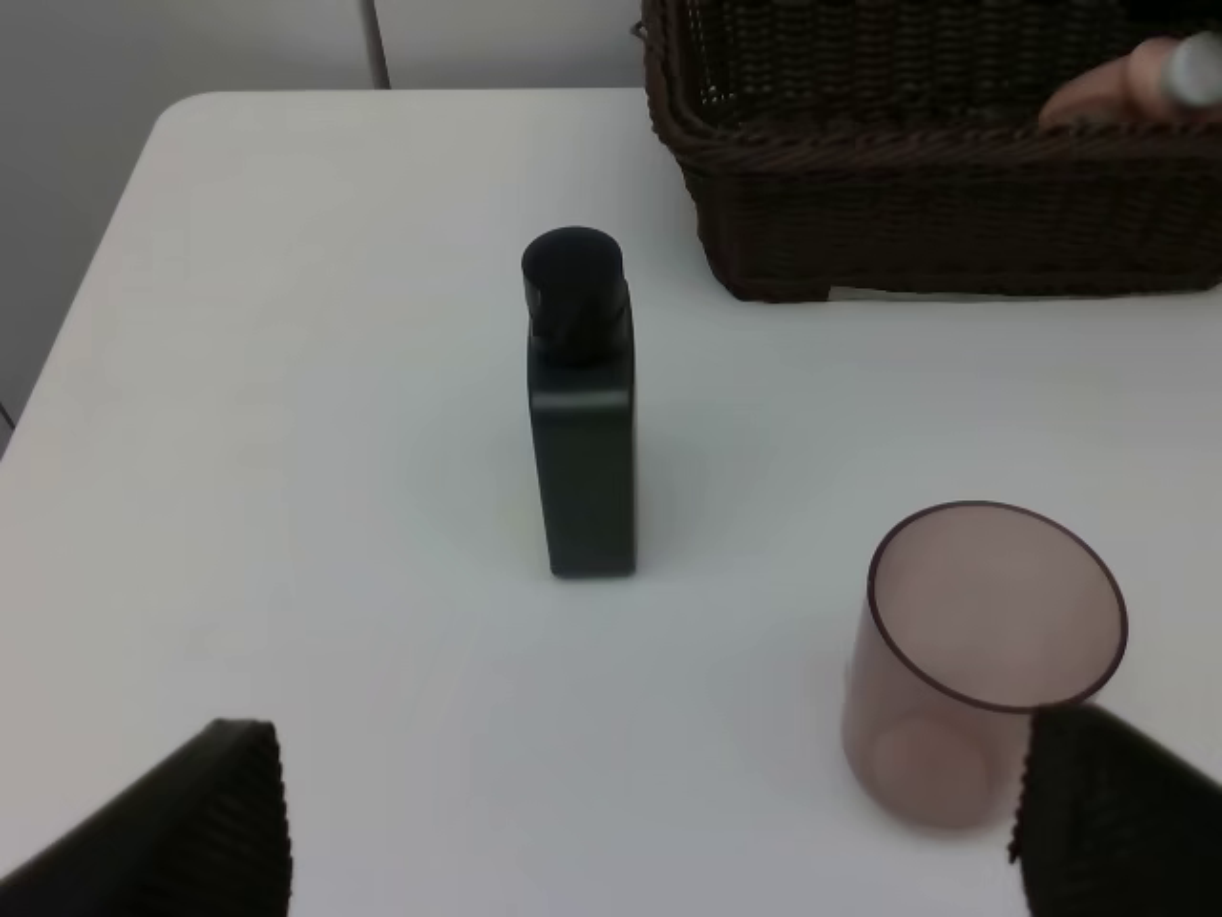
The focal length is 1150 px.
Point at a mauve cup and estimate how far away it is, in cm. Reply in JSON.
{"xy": [995, 619], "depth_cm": 35.2}
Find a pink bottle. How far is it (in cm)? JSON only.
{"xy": [1169, 81], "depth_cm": 47.7}
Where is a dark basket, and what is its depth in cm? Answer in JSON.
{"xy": [860, 144], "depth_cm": 44.8}
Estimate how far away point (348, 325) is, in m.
0.53
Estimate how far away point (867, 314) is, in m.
0.53
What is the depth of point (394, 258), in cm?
55.8
